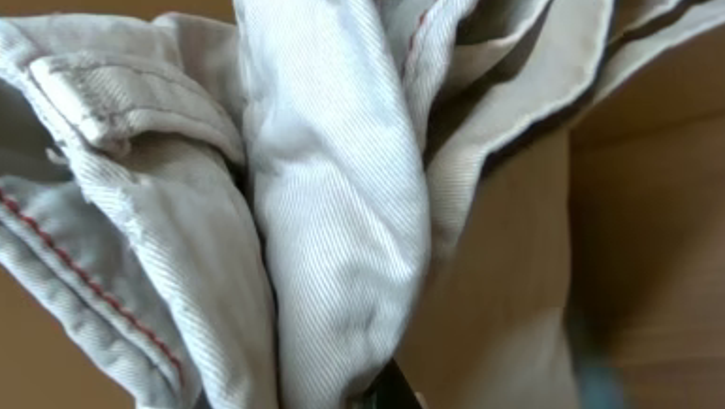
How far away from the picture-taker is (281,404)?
8.0cm

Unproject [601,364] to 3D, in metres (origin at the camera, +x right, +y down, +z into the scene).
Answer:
(0.165, 0.110, 0.442)

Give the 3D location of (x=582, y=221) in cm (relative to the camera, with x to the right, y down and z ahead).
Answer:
(16.7, 1.2, 47.8)

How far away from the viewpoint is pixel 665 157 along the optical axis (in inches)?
17.95

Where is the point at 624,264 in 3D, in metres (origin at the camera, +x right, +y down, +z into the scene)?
(0.186, 0.042, 0.452)

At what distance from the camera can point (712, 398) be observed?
15.71 inches

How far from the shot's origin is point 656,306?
16.99 inches

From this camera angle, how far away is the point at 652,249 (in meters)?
0.443

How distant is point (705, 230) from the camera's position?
42.8 centimetres

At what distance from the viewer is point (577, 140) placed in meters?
0.498

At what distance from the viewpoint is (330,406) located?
0.079 meters

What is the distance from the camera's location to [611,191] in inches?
18.60
